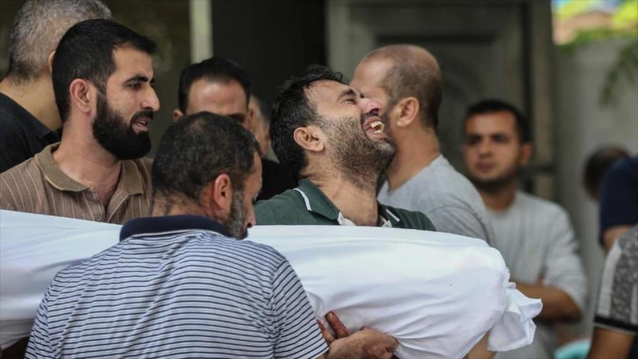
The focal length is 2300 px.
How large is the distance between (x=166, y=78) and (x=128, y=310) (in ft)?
19.2

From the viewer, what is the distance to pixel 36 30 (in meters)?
7.13

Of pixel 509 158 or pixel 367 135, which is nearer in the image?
pixel 367 135

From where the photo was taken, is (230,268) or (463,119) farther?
(463,119)

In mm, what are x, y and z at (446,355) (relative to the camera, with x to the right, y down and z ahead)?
(305, 422, 5496)

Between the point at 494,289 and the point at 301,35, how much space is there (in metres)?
6.45

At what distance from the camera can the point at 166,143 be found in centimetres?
511

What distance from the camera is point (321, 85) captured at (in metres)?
6.40

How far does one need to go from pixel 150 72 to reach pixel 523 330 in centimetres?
140

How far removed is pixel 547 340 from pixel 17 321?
3985 mm

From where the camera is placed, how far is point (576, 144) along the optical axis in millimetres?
13164

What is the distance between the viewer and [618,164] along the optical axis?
912 cm

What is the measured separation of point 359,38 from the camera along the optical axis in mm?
11898

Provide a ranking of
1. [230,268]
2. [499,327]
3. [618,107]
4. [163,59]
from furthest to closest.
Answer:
[618,107] → [163,59] → [499,327] → [230,268]

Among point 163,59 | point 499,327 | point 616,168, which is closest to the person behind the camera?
point 499,327

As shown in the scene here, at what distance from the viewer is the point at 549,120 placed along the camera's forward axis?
12.5 m

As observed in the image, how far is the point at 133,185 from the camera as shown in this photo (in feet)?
20.8

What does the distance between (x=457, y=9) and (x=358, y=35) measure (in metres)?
0.72

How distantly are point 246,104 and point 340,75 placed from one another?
1.48 metres

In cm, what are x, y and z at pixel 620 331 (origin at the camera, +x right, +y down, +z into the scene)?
(99, 50, 755)

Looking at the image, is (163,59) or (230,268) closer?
(230,268)

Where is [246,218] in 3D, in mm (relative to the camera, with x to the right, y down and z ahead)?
(-163, 88, 5141)

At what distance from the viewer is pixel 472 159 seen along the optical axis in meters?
10.2
